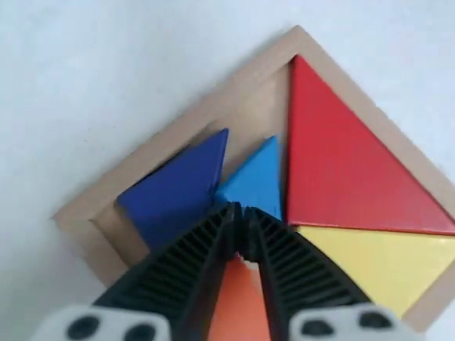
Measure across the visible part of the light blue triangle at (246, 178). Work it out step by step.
Actual size: about 2.0 cm
Edges: (226, 179), (279, 177)
Size in the image = sqrt((279 - 226)^2 + (179 - 177)^2) = 53 px
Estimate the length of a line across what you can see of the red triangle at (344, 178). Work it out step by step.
Actual size: about 4.8 cm
Edges: (296, 224), (382, 143)
Size in the image = sqrt((382 - 296)^2 + (224 - 143)^2) = 118 px
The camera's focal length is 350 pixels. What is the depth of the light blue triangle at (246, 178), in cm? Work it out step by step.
Depth = focal length * actual size / size in the image = 350 * 2.0 / 53 = 13.2 cm
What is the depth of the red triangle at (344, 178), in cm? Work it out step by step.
Depth = focal length * actual size / size in the image = 350 * 4.8 / 118 = 14.2 cm
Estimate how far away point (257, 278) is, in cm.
13.1
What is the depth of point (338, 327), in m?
0.072
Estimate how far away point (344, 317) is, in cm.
7.4
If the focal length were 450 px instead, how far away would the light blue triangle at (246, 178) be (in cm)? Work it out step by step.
Depth = focal length * actual size / size in the image = 450 * 2.0 / 53 = 17.0 cm
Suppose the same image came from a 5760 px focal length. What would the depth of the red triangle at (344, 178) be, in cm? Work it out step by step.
Depth = focal length * actual size / size in the image = 5760 * 4.8 / 118 = 234.3 cm
